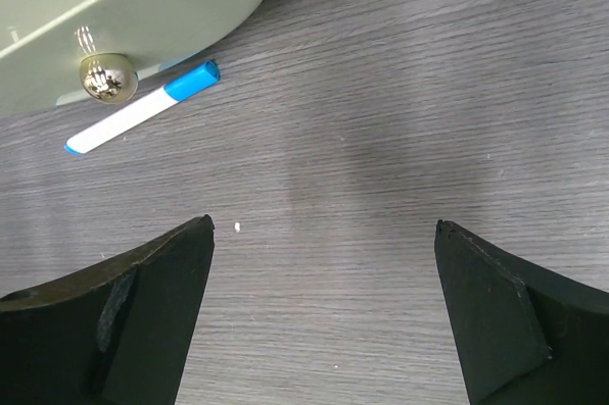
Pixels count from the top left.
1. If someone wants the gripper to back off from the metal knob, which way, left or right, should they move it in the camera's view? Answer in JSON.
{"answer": "right"}
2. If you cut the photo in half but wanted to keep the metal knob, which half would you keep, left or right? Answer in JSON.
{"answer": "left"}
